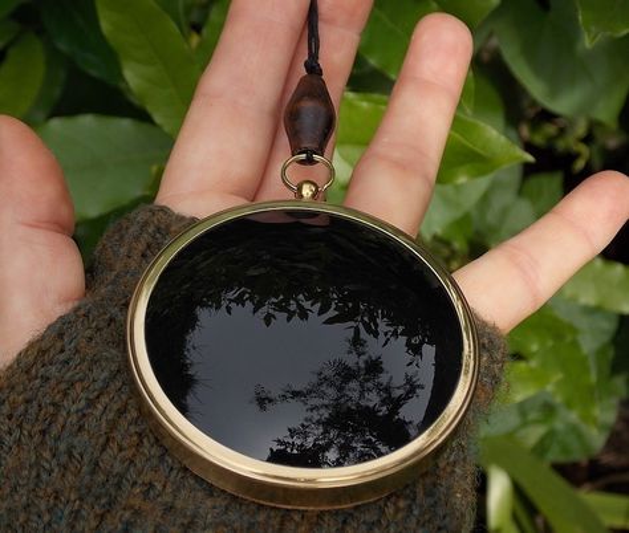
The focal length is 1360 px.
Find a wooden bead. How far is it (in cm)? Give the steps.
Pixel: (309, 117)
Endpoints: (305, 163), (313, 74)
Apparent size = √((313 - 305)² + (163 - 74)²) = 89 px
Real size ≈ 2.2 cm
Distance = focal length · real size / apparent size = 1360 · 2.2 / 89 = 33.6 cm
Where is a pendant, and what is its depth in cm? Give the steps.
Pixel: (303, 338)
Endpoints: (311, 0), (327, 505)
Apparent size = √((327 - 311)² + (505 - 0)²) = 505 px
Real size ≈ 11.0 cm
Distance = focal length · real size / apparent size = 1360 · 11.0 / 505 = 29.6 cm
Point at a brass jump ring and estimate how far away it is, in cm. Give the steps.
Pixel: (305, 158)
Endpoints: (281, 171), (335, 170)
Apparent size = √((335 - 281)² + (171 - 170)²) = 54 px
Real size ≈ 1.3 cm
Distance = focal length · real size / apparent size = 1360 · 1.3 / 54 = 32.7 cm
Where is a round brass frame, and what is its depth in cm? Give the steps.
Pixel: (274, 473)
Endpoints: (130, 359), (449, 434)
Apparent size = √((449 - 130)² + (434 - 359)²) = 328 px
Real size ≈ 6.9 cm
Distance = focal length · real size / apparent size = 1360 · 6.9 / 328 = 28.6 cm
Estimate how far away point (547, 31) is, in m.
0.41
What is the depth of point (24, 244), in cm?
31.2
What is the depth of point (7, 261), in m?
0.31
